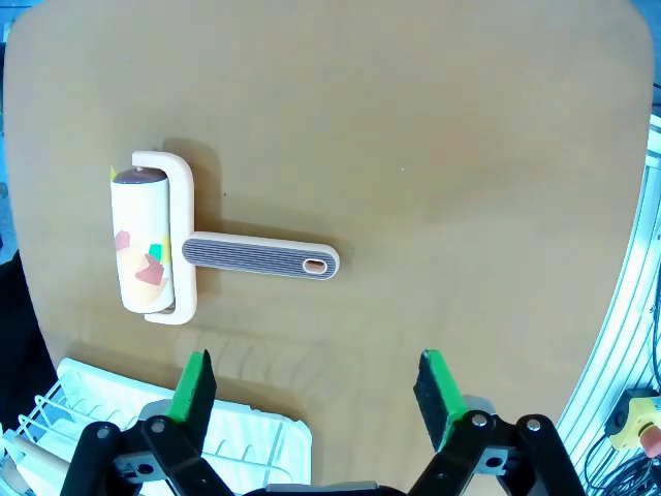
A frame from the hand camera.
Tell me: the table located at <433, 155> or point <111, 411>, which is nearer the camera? Pretty sure it's the table located at <433, 155>.
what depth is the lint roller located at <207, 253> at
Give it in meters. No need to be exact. Close to 0.26 meters.
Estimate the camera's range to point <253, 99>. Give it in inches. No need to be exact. Depth: 9 inches.
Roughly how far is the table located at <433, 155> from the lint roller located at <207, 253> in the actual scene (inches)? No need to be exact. Straight line: 7 inches.
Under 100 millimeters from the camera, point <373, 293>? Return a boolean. False
